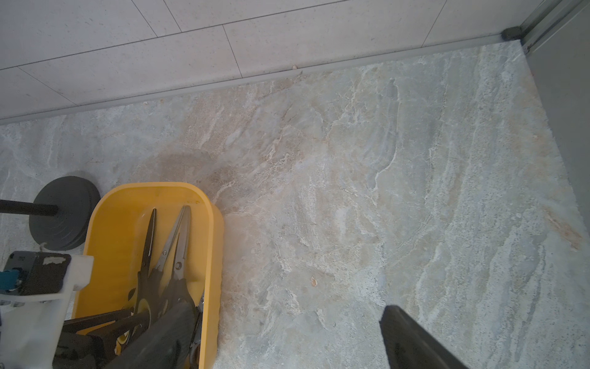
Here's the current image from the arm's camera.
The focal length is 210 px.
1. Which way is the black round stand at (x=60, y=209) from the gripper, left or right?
Left.
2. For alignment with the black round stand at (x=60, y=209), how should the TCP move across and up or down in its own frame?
36.4 cm to the left, 7.8 cm down.
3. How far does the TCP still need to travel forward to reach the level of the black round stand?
22.2 cm.
